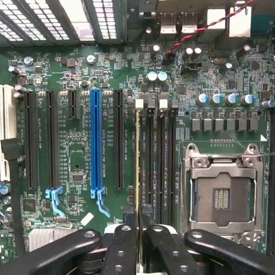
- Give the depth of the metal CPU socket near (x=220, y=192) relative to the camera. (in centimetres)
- 21.2 centimetres.
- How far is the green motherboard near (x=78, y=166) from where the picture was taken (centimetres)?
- 20.7 centimetres.
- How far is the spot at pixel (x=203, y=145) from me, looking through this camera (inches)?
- 8.3 inches.
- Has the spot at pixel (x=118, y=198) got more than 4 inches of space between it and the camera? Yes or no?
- Yes.
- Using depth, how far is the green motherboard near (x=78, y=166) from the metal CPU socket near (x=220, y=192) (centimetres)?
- 13.4 centimetres.
